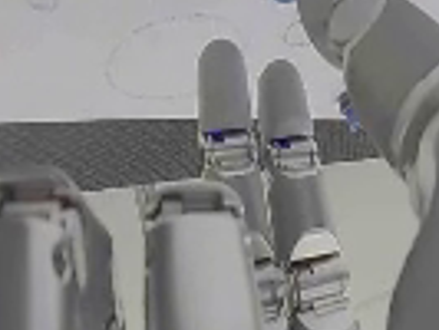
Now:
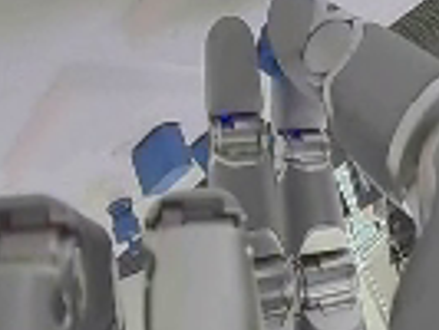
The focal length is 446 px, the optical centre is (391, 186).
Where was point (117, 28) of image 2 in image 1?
out of view
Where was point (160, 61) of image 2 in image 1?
out of view
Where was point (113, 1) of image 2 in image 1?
out of view
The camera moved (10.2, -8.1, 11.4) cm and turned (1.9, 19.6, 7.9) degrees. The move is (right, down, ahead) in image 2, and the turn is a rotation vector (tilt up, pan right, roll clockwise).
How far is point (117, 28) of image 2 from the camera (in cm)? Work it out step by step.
Match in image 1: out of view, so can't triangulate
Depth ≈ 10.6 cm
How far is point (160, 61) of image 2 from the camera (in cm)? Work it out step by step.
Match in image 1: out of view, so can't triangulate
Depth ≈ 13.2 cm
